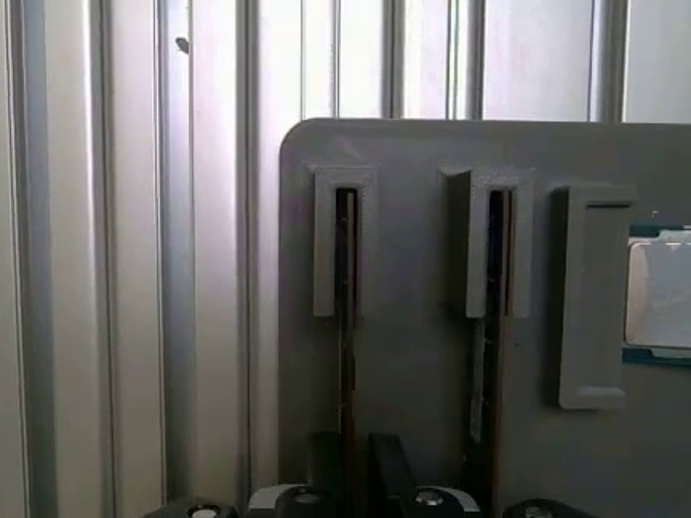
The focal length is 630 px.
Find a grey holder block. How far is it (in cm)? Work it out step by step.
Location: (595, 210)
Opposite edges: (596, 184), (596, 408)
Size in the image = 408 - 184 = 224 px
Real size: about 5.8 cm
Distance from the camera = focal length * real size / size in the image = 630 * 5.8 / 224 = 16.3 cm
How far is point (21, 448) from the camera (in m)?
0.181
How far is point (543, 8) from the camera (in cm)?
17.0
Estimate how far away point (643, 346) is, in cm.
16.6
